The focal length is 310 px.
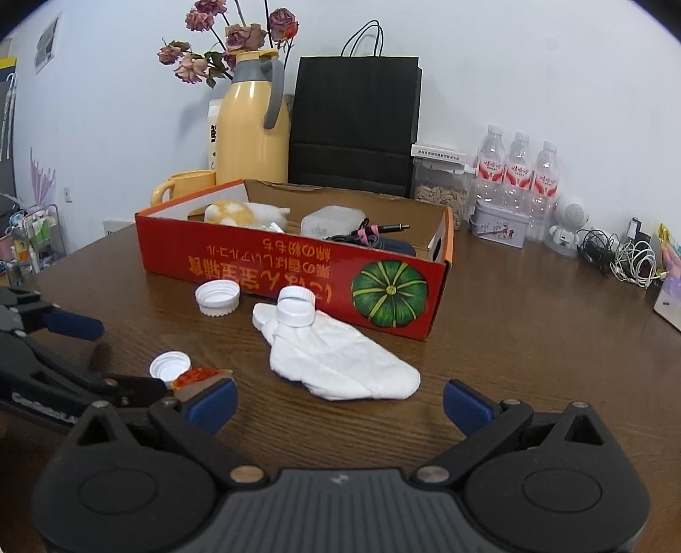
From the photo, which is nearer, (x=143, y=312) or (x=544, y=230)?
(x=143, y=312)

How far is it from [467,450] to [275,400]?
0.146m

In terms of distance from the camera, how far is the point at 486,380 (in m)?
0.216

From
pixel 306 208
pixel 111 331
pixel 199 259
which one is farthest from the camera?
pixel 306 208

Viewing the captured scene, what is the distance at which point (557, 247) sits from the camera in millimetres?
557

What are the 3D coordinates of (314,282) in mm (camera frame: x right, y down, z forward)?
(-22, -20, 254)

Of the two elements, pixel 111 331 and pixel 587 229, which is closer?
pixel 111 331

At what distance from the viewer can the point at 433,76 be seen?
525 mm

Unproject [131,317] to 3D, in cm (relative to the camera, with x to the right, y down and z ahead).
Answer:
(-19.3, 1.0, 24.6)

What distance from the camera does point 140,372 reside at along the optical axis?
0.631 feet

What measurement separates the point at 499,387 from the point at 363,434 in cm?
11.2

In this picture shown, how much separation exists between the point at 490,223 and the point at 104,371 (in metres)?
0.598

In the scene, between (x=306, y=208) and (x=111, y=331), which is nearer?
(x=111, y=331)

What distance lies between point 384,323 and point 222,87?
82.1 cm

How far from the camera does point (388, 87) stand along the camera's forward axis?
0.479m

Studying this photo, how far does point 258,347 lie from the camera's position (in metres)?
0.232

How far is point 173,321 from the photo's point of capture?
248mm

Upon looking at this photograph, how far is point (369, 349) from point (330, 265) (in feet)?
0.229

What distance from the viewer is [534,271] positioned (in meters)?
0.427

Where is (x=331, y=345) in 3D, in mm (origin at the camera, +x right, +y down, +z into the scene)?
(-7, 27, 225)

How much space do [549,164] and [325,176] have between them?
0.475 meters

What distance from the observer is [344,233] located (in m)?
0.381

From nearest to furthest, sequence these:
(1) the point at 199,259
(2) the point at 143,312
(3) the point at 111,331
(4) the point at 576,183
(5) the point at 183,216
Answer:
(3) the point at 111,331
(2) the point at 143,312
(1) the point at 199,259
(5) the point at 183,216
(4) the point at 576,183
